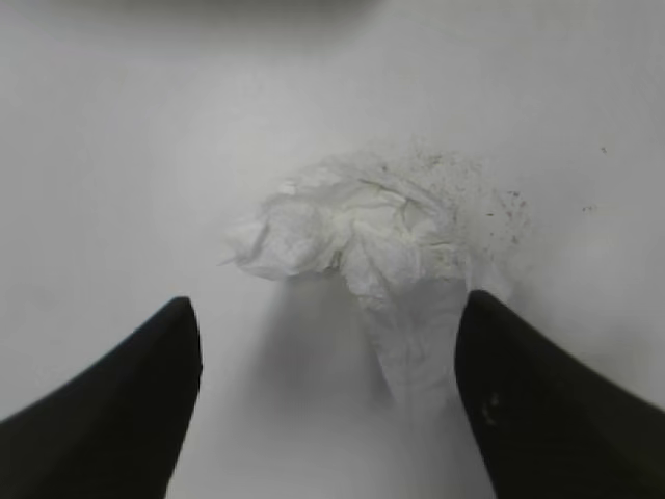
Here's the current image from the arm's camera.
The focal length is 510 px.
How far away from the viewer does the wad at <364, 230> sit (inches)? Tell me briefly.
From where the picture was taken, the wad at <364, 230> is about 7 in away.
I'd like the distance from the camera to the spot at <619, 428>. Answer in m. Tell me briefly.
The spot at <619, 428> appears at a camera distance of 0.07 m.
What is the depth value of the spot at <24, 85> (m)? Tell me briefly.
Measured from the camera, the spot at <24, 85> is 0.19 m away.
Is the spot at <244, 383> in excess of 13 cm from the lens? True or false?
True.
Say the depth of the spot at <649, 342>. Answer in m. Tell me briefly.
Measured from the camera, the spot at <649, 342> is 0.19 m away.
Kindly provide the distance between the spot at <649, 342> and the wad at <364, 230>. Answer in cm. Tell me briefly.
The straight-line distance between the spot at <649, 342> and the wad at <364, 230> is 12 cm.
